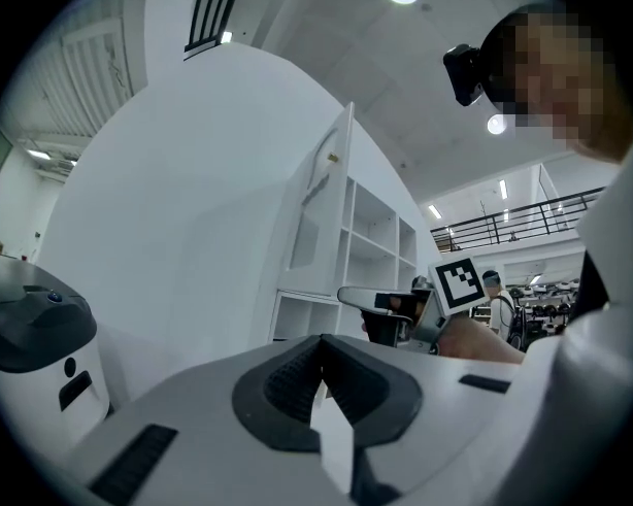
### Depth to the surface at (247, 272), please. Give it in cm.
66.4 cm

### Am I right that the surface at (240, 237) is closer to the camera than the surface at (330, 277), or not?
No

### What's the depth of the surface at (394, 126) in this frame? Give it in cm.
346.5 cm

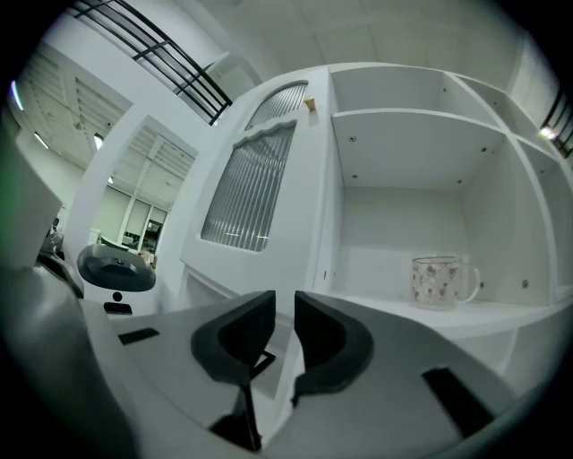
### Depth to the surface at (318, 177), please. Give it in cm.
15.6 cm

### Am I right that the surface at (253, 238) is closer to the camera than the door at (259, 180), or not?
Yes

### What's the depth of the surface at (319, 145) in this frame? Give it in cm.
17.1 cm

